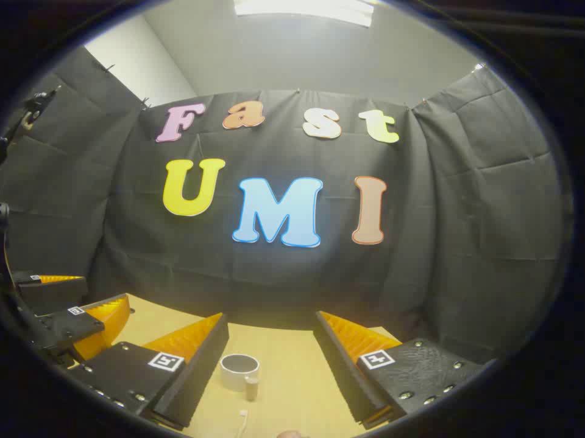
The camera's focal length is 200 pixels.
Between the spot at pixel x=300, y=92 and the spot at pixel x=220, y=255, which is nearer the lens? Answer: the spot at pixel x=220, y=255
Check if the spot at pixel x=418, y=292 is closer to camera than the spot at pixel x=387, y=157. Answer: yes
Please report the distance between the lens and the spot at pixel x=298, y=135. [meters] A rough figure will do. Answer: 0.85 meters
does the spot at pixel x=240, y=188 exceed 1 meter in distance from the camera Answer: no
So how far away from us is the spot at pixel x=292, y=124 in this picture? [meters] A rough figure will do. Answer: 0.87 meters
